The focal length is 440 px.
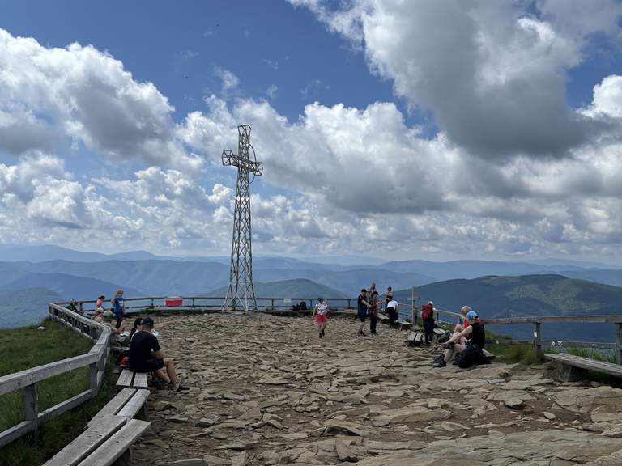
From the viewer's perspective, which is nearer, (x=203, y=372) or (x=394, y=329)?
(x=203, y=372)

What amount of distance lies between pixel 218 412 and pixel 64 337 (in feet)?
50.4

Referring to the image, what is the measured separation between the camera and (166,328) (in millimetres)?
23281

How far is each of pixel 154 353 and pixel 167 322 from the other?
17.3 metres

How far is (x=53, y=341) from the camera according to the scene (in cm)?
1989

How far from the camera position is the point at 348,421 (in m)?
8.03

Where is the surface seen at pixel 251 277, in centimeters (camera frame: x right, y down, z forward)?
(-442, 334, 3241)

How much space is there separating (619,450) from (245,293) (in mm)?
28494

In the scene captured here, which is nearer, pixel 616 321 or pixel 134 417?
pixel 134 417

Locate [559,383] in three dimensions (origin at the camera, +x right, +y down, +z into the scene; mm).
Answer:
(5401, 3269, 9500)

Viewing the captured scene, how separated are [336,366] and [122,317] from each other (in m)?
14.4

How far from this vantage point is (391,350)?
1714 cm

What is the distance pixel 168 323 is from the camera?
26.2 metres

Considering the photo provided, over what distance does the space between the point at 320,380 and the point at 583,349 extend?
6625mm

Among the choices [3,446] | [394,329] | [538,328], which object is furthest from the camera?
[394,329]

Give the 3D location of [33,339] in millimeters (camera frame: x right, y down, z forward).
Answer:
(-13382, 5138, 21062)

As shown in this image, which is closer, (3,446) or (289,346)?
(3,446)

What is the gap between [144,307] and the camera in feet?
109

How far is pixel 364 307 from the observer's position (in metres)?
22.6

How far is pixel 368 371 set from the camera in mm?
12406

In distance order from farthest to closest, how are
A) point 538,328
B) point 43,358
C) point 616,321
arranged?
point 43,358 → point 538,328 → point 616,321

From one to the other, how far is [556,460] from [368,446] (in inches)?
104

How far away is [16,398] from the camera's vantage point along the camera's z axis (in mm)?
7145
